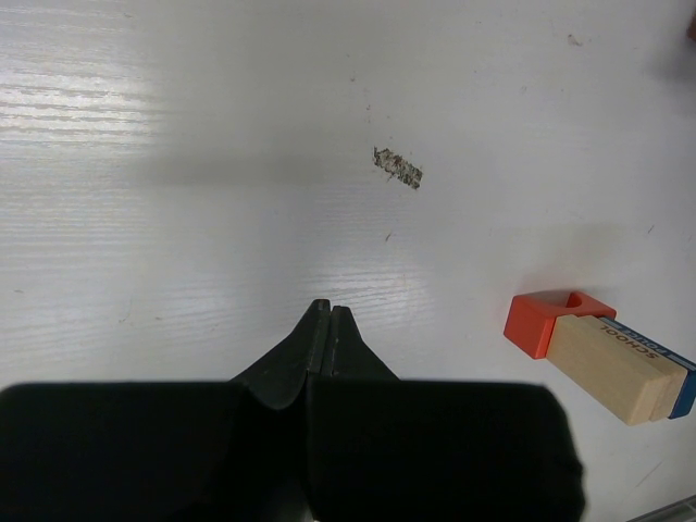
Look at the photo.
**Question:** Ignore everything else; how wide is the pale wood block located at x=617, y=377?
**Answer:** 3.1 centimetres

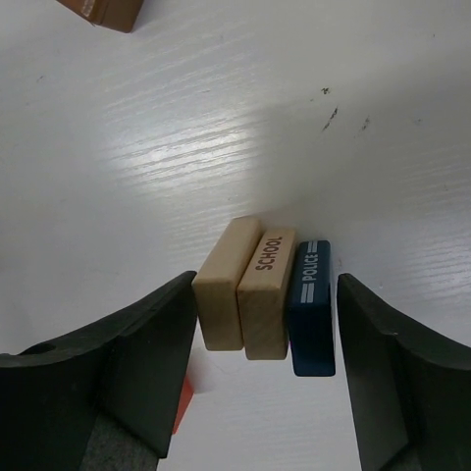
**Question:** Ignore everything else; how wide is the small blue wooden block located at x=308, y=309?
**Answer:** 1.5 centimetres

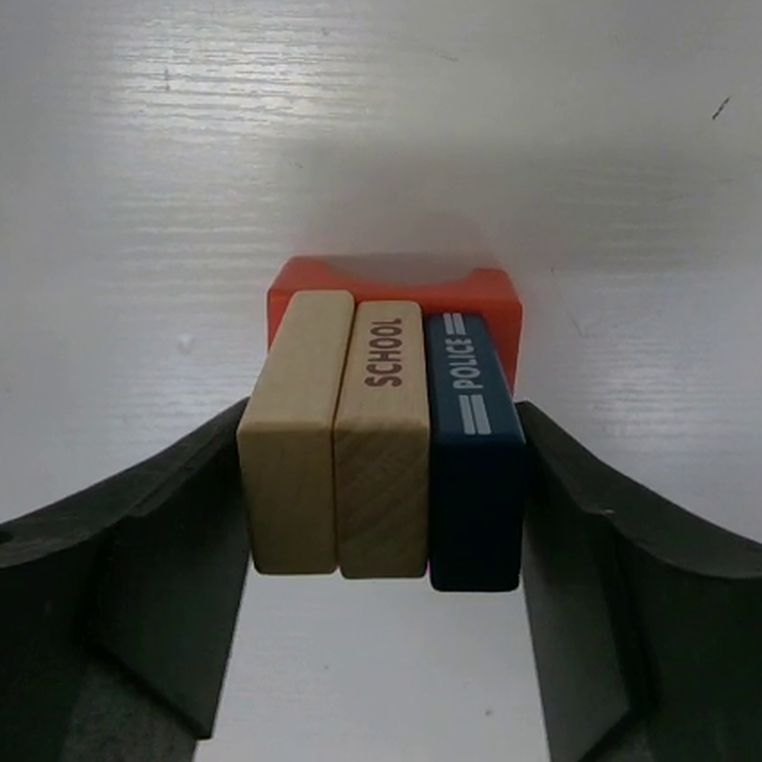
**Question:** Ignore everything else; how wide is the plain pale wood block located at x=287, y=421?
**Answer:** 1.4 centimetres

